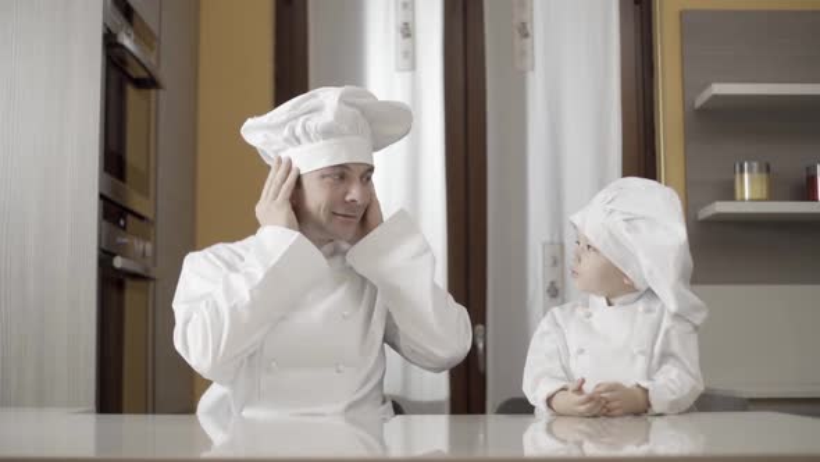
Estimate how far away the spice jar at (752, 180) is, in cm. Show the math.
Endpoints: (752, 160), (752, 200)
True size ≈ 13.2 cm
Size in pixels = 200 − 160 = 40 px
Focal length ≈ 950 px
Distance from the camera = focal length × true size / size in pixels = 950 × 13.2 / 40 = 313.5 cm
